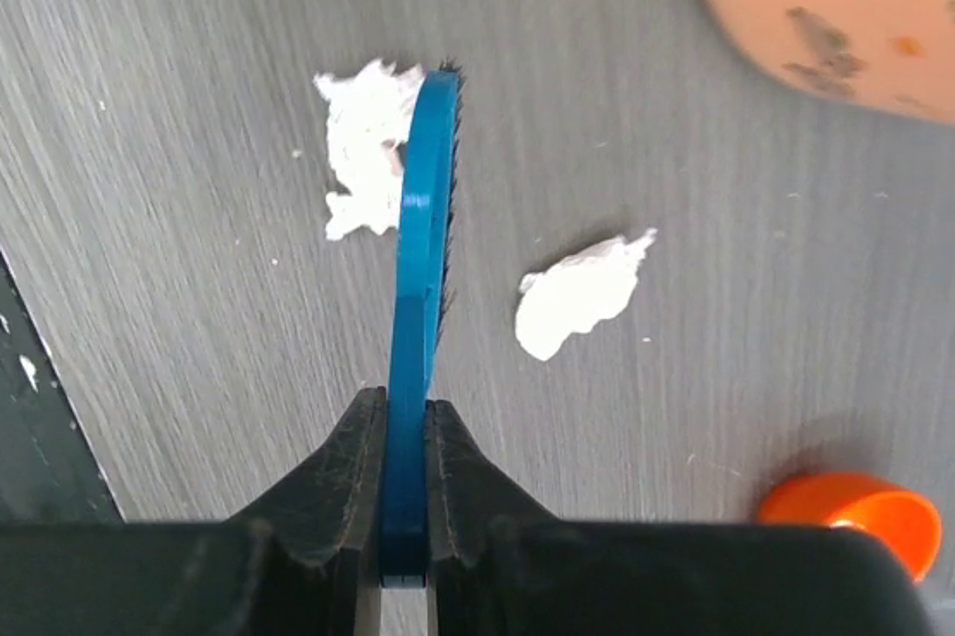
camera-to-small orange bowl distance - 40.8cm
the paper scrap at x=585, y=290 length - 8.3cm
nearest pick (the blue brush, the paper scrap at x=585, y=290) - the blue brush
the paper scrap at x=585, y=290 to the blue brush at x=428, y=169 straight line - 21.3cm
